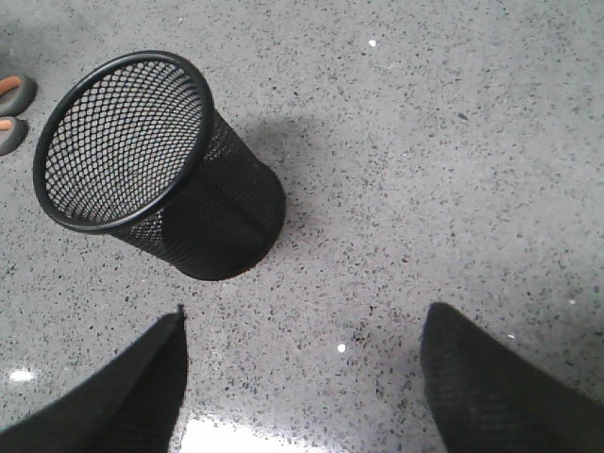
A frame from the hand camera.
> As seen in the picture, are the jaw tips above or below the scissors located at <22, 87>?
In the picture, the jaw tips are below the scissors located at <22, 87>.
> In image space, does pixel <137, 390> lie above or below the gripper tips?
In the picture, pixel <137, 390> is below the gripper tips.
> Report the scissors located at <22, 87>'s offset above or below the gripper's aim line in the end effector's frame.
Move 3.6 centimeters up.
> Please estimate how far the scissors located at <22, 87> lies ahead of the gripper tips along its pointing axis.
Something like 30.4 centimeters.
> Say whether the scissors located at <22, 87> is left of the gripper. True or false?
True
